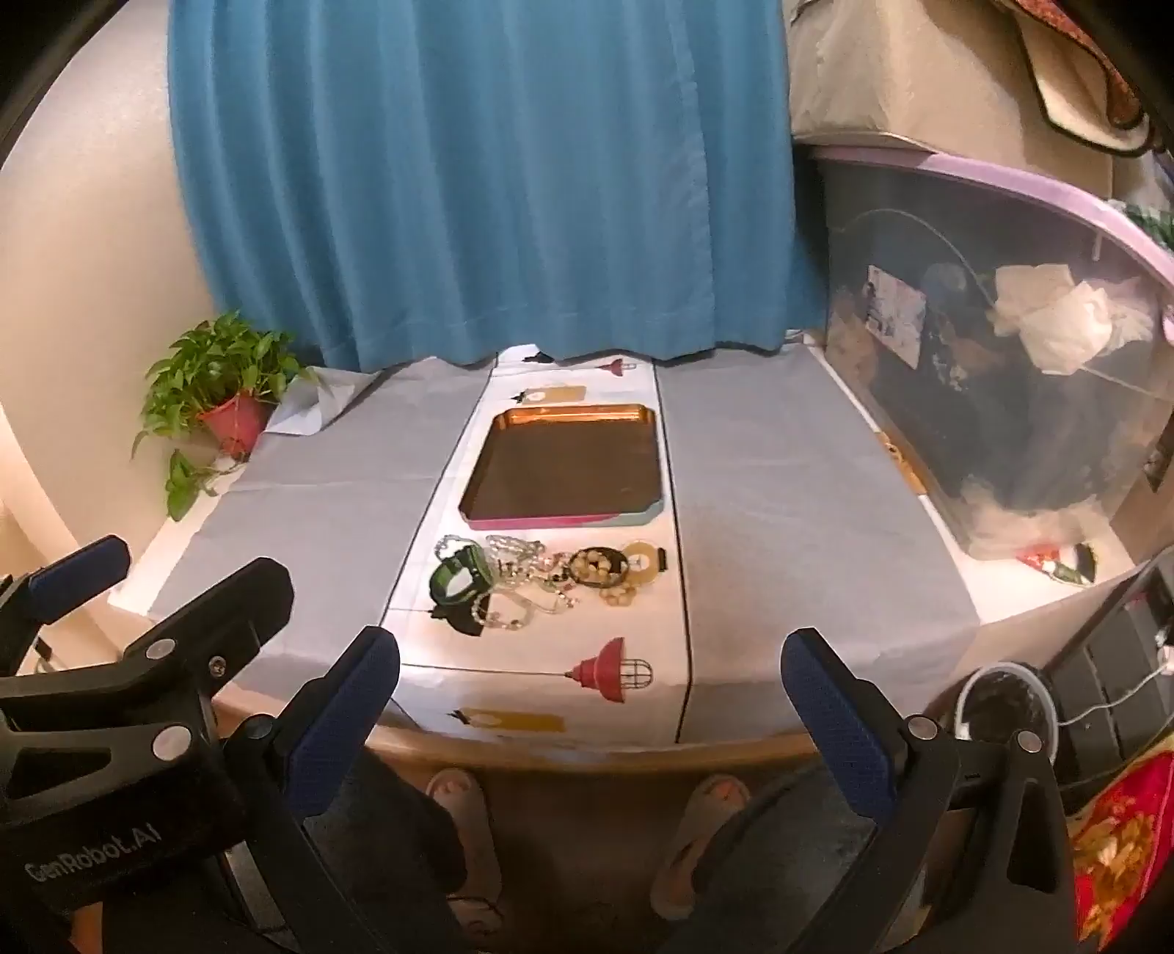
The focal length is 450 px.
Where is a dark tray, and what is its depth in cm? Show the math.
Pixel: (564, 470)
Edges: (472, 470), (660, 462)
Span in pixels = √((660 − 472)² + (470 − 462)²) = 188 px
Physical span ≈ 25.9 cm
Depth = focal length × physical span / span in pixels = 450 × 25.9 / 188 = 62.0 cm
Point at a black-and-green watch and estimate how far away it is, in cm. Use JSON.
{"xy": [459, 574], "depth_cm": 48.4}
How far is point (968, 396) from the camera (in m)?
0.369
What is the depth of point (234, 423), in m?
0.686
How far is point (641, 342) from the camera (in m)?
0.793
